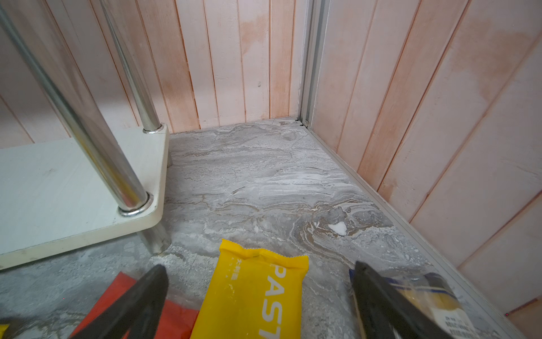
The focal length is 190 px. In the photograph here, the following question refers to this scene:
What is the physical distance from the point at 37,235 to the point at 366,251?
32.8cm

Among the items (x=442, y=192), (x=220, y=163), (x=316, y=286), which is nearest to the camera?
(x=316, y=286)

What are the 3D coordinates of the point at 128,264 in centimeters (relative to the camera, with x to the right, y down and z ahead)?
(-14.7, 10.1, 21.2)

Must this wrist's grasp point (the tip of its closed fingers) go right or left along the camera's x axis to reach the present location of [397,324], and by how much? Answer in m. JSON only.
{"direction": "right", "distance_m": 0.043}

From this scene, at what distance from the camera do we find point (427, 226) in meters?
0.241

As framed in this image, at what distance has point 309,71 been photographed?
431mm

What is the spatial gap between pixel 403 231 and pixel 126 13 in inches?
21.11

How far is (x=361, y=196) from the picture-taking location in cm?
28.9

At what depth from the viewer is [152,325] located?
6.9 centimetres

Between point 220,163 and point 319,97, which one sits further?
point 319,97

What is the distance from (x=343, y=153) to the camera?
1.241ft

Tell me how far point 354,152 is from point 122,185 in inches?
13.75

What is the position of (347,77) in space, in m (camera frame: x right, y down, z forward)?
(0.157, -0.149, 0.338)

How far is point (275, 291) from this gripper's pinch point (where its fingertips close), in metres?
0.104

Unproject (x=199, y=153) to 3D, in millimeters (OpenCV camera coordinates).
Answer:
(-123, -26, 384)

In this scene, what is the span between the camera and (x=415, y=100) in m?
0.235

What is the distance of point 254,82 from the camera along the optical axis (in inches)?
17.20

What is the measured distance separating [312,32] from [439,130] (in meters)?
0.304

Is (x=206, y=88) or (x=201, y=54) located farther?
(x=206, y=88)

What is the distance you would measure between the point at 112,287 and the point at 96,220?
67 millimetres

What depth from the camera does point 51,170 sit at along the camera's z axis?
24.1 cm

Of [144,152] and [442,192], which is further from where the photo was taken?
[144,152]

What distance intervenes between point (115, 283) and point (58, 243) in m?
0.064

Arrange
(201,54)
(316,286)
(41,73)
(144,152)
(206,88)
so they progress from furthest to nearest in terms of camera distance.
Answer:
(206,88)
(201,54)
(144,152)
(316,286)
(41,73)

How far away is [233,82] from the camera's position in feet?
1.391

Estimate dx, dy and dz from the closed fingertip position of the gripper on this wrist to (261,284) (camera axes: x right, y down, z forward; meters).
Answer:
(0.001, 0.055, 0.087)

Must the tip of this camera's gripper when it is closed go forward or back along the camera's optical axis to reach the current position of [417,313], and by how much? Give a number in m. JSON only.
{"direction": "back", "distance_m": 0.040}
